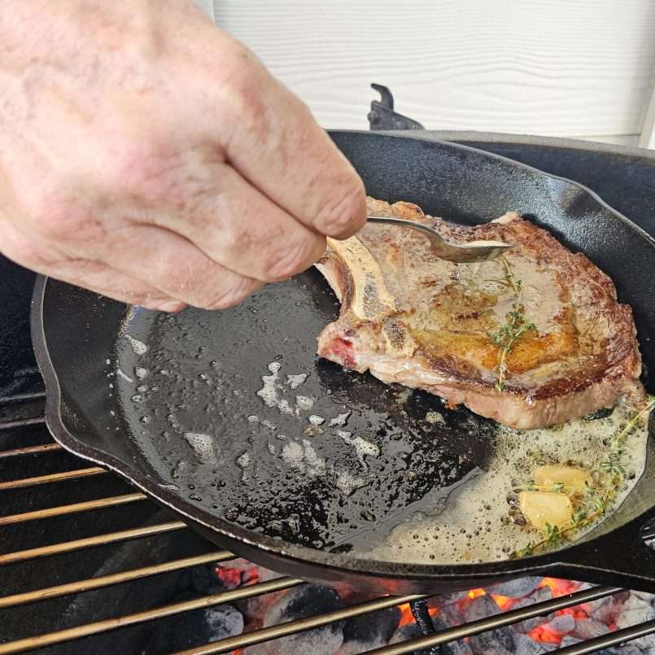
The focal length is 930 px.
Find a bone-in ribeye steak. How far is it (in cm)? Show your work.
Position in the image: (472, 313)
Endpoints: (319, 268), (639, 364)
Size in the image = √((639 - 319)² + (364 - 268)²) = 334 px
True size ≈ 15.2 cm
Distance from the camera = focal length × true size / size in the image = 930 × 15.2 / 334 = 42.3 cm
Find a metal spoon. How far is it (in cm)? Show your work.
Position in the image: (446, 246)
Endpoints: (368, 217), (499, 255)
Size in the image = √((499 - 368)² + (255 - 217)²) = 136 px
True size ≈ 6.5 cm
Distance from the camera = focal length × true size / size in the image = 930 × 6.5 / 136 = 44.4 cm
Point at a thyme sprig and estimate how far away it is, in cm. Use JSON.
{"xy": [596, 491], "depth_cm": 37.3}
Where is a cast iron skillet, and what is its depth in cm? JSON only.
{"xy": [393, 417], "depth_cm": 40.3}
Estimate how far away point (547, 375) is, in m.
0.404
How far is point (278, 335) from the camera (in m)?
0.435
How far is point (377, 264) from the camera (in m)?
0.446
